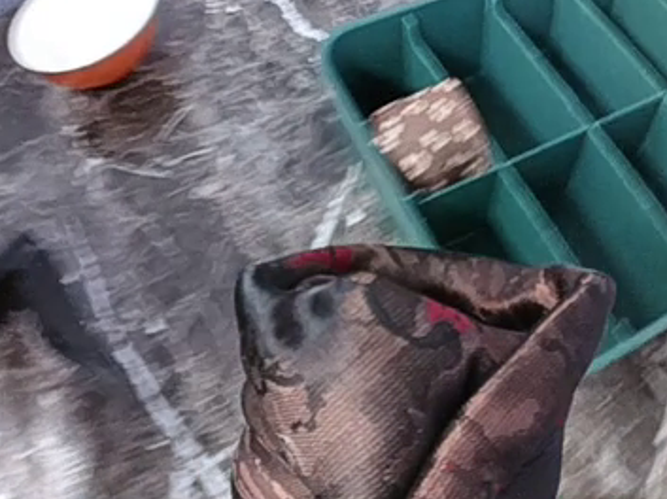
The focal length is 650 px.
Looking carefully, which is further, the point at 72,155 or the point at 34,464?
the point at 72,155

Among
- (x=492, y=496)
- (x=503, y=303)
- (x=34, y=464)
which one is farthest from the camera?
(x=34, y=464)

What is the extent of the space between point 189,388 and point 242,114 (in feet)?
0.64

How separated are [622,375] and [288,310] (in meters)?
0.31

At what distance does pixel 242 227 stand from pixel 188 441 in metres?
0.14

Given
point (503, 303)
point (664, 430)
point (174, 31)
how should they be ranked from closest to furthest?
point (503, 303) → point (664, 430) → point (174, 31)

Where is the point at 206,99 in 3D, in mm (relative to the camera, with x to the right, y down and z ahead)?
(-93, -108, 456)

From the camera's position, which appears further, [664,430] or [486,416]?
[664,430]

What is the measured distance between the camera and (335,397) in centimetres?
7.5

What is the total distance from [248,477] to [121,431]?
0.27 m

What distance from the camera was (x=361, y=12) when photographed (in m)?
0.48

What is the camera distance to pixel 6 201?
43.4cm

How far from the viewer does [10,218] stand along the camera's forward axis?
42.7 cm

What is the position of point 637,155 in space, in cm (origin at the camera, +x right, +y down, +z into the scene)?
(20.0, -6.0, 39.0)

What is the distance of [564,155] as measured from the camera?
34.6 centimetres

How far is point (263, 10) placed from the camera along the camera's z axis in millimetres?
494

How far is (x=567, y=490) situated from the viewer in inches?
12.37

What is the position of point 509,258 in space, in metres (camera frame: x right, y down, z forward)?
(0.100, 0.006, 0.361)

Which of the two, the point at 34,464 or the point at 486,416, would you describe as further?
the point at 34,464

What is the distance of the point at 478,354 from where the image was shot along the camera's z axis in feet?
0.27

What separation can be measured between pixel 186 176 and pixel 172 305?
0.09m

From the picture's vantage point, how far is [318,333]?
8.1cm

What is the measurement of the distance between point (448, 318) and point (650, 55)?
1.374 ft
